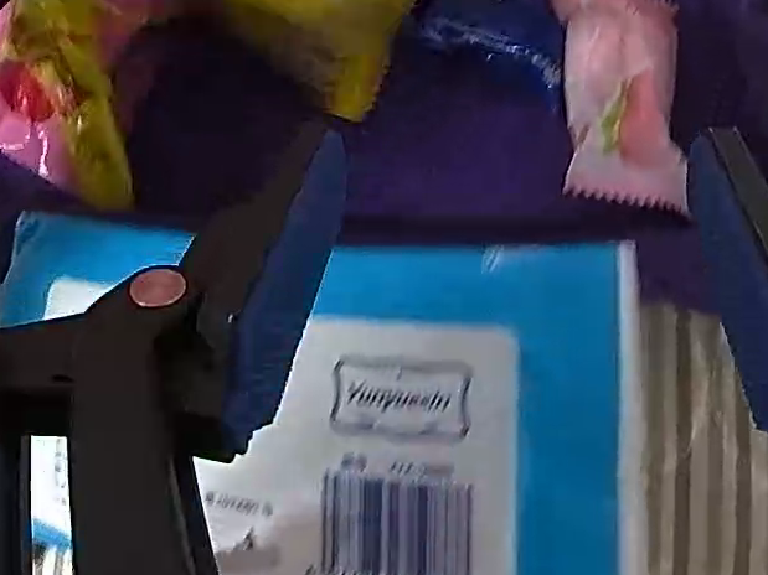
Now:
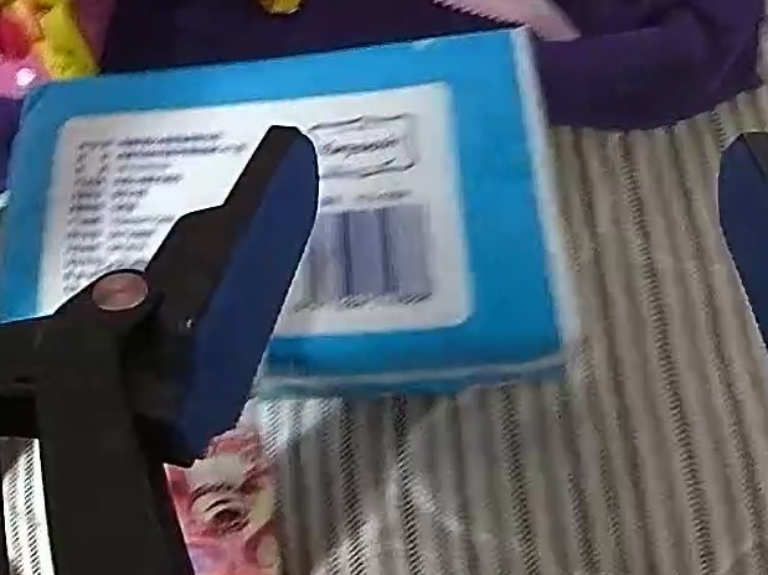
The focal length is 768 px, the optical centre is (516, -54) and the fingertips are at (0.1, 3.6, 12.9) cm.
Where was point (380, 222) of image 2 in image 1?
[416, 500]
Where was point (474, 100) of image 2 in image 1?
[556, 354]
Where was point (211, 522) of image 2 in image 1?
out of view
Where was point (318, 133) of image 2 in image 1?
[350, 371]
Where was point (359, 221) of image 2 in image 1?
[391, 494]
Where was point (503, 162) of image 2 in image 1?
[577, 436]
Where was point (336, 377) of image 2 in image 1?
out of view
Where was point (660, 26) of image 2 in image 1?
out of view
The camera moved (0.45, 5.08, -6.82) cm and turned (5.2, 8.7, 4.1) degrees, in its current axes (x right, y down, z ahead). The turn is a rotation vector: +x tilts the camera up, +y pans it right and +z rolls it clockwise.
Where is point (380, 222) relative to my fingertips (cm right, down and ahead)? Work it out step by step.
Match in image 1: (416, 500)
Lens distortion: too large to triangulate
Depth by eye ≈ 17.2 cm
Right of the camera ≈ -3.2 cm
Down from the camera ≈ 6.5 cm
From the fingertips = (right, down, depth) - fingertips = (-3.2, 6.5, 17.2) - (0.1, 3.6, 12.9) = (-3.3, 2.9, 4.3) cm
If I closed now, would that point be between the fingertips? no
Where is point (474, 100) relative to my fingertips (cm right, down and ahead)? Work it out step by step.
Match in image 1: (556, 354)
Lens distortion: too large to triangulate
Depth by eye ≈ 19.3 cm
Right of the camera = (x - centre x) × depth / focal length = (474 - 516) × 19.3 / 768 = -1.1 cm
Down from the camera = (y - centre y) × depth / focal length = (100 - (-54)) × 19.3 / 768 = 3.9 cm
From the fingertips = (right, down, depth) - fingertips = (-1.1, 3.9, 19.3) - (0.1, 3.6, 12.9) = (-1.2, 0.3, 6.4) cm
If I closed now, would that point be between the fingertips? no
